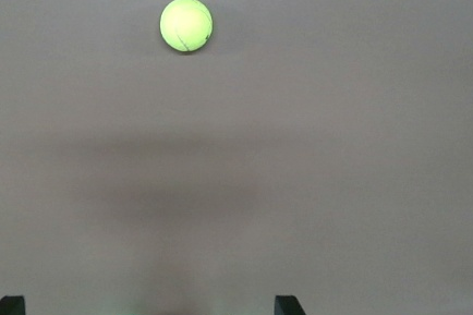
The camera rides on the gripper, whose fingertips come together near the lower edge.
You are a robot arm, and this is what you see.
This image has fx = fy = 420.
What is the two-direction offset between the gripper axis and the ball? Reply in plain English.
To line the gripper up with the ball, it should move 0.8 inches right and 7.0 inches up.
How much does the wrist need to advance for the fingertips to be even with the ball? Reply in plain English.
Only counting the approach direction, the ball is forward of the fingertip plane by 14.4 inches.
